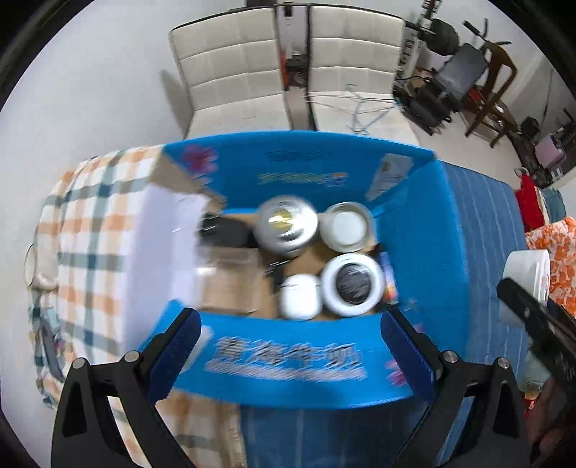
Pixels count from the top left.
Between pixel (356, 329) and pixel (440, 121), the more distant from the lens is pixel (440, 121).
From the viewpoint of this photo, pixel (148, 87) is 59.0 cm away.
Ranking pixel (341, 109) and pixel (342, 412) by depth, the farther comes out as pixel (341, 109).
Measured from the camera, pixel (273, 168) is 24.2 cm away.
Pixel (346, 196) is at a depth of 27.2 cm.
